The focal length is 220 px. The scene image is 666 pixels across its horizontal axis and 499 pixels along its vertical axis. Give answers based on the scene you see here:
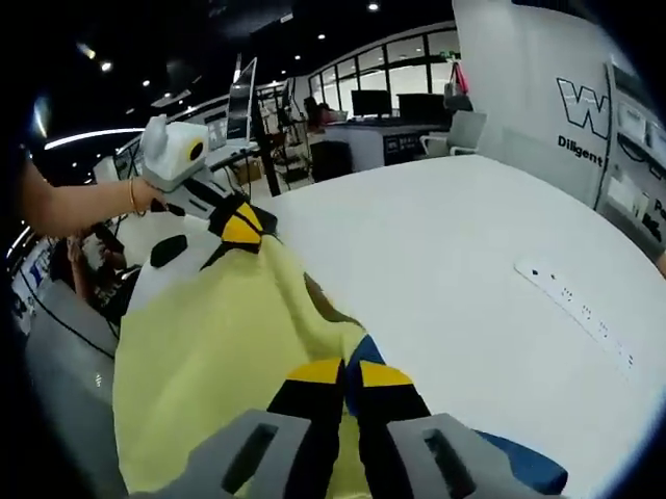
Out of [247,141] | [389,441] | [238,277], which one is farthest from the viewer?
[247,141]

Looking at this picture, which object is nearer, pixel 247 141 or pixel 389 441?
pixel 389 441

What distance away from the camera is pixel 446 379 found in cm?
14.6

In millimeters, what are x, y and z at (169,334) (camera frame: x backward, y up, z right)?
(-197, -94, -223)

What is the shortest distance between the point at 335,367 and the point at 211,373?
0.150m

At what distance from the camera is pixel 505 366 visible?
14.1 cm

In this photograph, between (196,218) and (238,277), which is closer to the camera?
(196,218)

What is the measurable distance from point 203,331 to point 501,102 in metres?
2.617

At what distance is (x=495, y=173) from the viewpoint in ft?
1.777

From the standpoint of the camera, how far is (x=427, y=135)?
1.859 m

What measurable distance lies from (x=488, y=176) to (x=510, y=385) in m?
0.591

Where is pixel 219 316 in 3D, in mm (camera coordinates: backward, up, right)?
(-206, -62, -139)

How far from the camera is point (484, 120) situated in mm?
1291

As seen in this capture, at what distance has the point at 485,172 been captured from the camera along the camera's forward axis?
1.787 feet

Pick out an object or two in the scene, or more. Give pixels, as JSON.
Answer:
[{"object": "white power strip", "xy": [577, 312]}]

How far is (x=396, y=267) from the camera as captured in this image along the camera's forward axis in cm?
25.8

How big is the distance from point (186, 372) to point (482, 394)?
0.903 ft

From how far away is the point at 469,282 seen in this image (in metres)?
0.225
